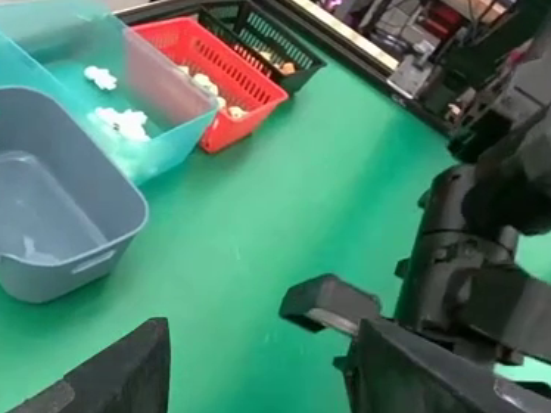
(1) I wonder which is closer to the gripper fingertips, the teal bin @ (55, 34) or the grey bin @ (44, 207). Answer in a sentence.
Solution: Between the teal bin @ (55, 34) and the grey bin @ (44, 207), the end effector is closest to the grey bin.
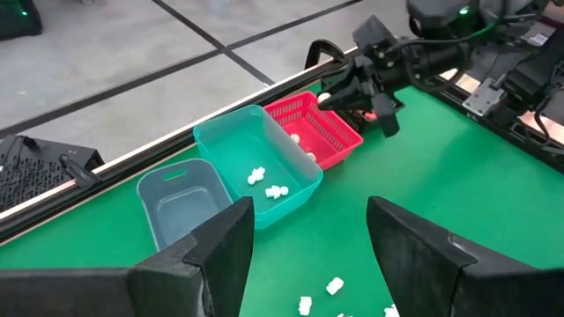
(2) I wonder which is closer to the gripper fingertips, the grey bin @ (181, 189) or the teal bin @ (243, 141). Answer in a sentence.
Solution: Between the grey bin @ (181, 189) and the teal bin @ (243, 141), the end effector is closest to the grey bin.
